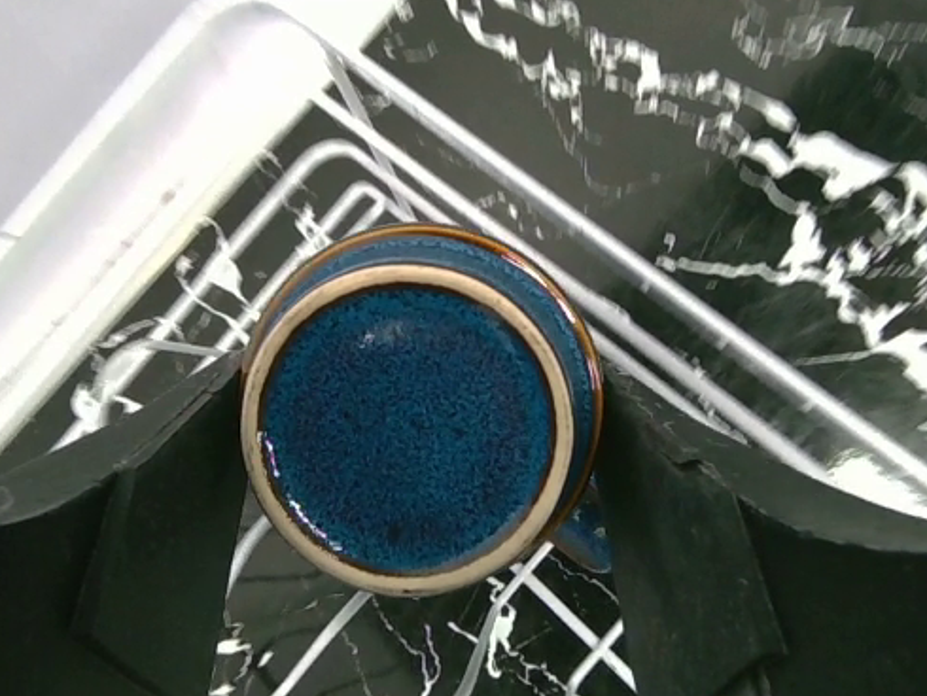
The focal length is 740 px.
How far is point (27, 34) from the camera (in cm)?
24.4
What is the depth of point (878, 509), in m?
0.081
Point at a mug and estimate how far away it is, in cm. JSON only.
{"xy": [422, 403], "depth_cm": 10.7}
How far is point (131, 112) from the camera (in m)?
0.291
